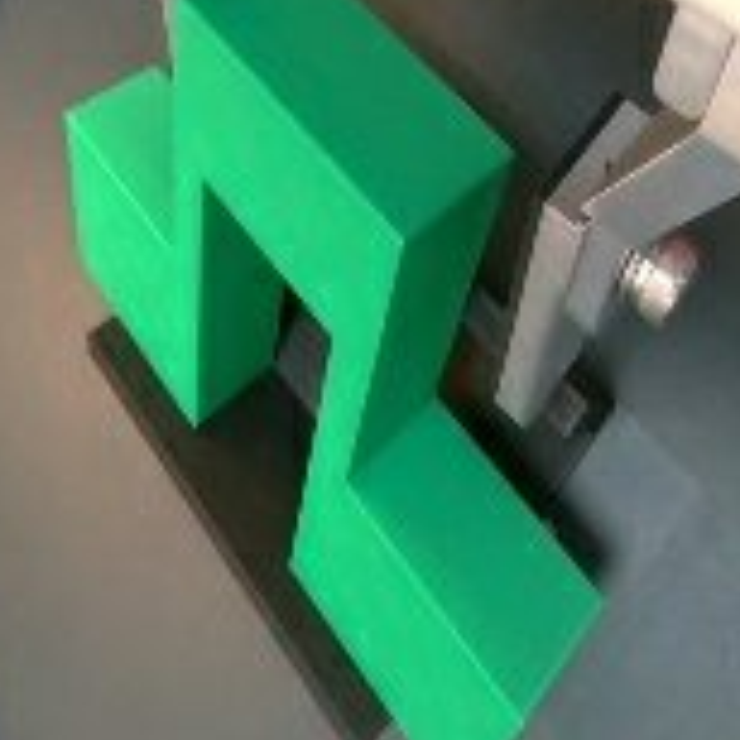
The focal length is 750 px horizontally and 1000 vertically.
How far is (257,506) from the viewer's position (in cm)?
20.4

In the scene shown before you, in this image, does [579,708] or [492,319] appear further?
[579,708]

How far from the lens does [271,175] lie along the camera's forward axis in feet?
0.451

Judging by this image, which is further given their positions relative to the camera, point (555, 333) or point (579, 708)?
point (579, 708)

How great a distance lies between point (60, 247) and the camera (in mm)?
276

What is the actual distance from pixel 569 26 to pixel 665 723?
13.5 cm

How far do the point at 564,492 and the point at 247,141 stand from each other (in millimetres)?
111

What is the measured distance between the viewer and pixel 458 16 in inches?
8.42

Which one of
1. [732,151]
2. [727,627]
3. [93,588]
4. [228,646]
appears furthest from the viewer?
[93,588]

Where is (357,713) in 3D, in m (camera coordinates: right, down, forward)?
(-0.003, 0.063, 0.184)

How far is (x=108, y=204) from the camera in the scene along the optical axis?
0.650ft

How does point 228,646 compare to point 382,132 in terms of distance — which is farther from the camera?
point 228,646

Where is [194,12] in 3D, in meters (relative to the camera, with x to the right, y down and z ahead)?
(-0.032, -0.050, 0.136)

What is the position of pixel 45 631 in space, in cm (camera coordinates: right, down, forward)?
(-12.3, 7.4, 27.5)

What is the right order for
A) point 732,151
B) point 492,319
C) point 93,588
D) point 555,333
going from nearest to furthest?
point 732,151 → point 555,333 → point 492,319 → point 93,588

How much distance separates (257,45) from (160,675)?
17.7 centimetres

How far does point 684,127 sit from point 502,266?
10.9cm

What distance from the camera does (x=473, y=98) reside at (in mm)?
212

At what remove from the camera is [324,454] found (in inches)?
6.38

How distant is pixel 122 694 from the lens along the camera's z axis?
25.9 centimetres

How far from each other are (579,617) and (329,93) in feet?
0.307

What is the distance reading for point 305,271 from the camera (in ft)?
0.463
